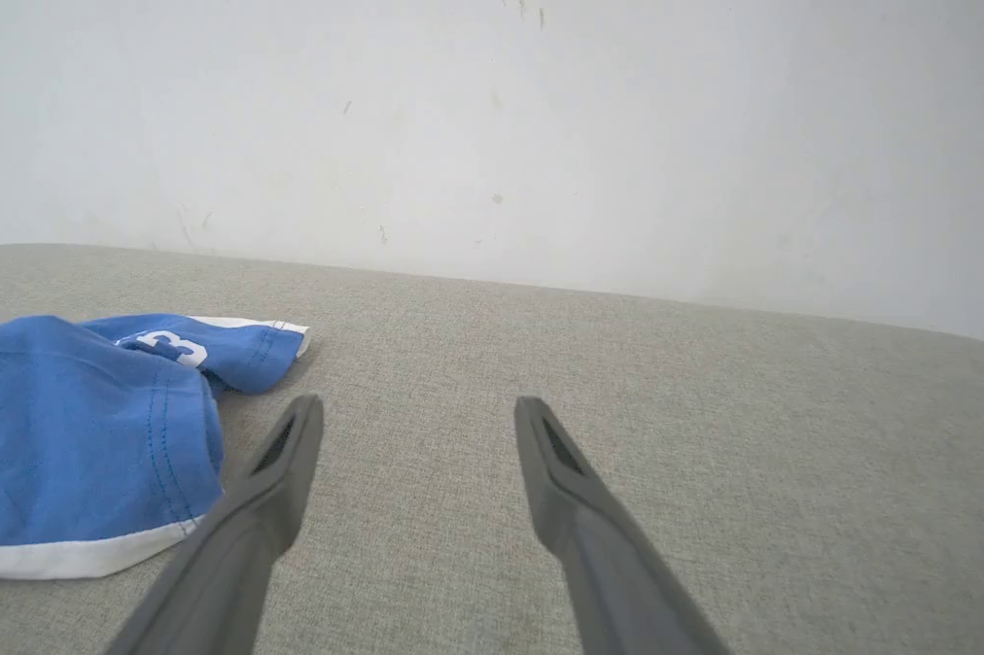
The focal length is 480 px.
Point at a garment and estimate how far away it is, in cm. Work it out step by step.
Location: (11, 443)
Edge pixels: (45, 316), (62, 577)
Apparent span = sqrt((62 - 45)**2 + (577 - 316)**2) = 262 px
True span ~ 10.3 cm
Depth = focal length * true span / apparent span = 480 * 10.3 / 262 = 18.9 cm
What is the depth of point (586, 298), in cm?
38.5
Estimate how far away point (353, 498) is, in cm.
20.5
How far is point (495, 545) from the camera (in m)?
0.186
